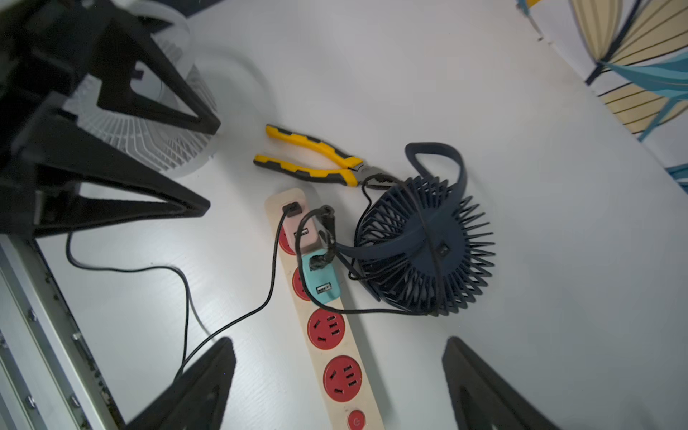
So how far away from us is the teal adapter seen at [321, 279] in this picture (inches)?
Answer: roughly 7.8 in
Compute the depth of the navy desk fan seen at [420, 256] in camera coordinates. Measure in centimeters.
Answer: roughly 22.5 cm
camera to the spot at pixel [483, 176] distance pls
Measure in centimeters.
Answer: roughly 32.1 cm
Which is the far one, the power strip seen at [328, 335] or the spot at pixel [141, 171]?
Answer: the power strip seen at [328, 335]
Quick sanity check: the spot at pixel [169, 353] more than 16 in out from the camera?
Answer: no
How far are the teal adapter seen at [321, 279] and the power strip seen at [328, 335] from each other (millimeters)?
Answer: roughly 71 mm
